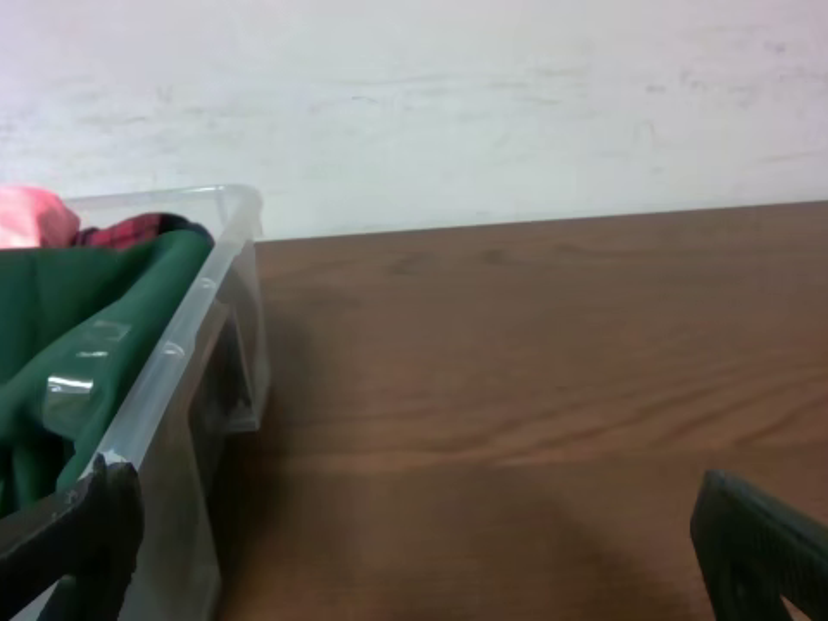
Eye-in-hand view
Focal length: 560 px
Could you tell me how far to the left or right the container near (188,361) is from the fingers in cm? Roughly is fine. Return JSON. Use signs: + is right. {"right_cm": -9}
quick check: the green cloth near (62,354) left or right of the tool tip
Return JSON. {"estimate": "left"}
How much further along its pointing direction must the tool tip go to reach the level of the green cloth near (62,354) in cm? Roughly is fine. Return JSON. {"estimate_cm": 9}
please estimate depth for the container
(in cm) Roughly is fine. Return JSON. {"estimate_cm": 21}
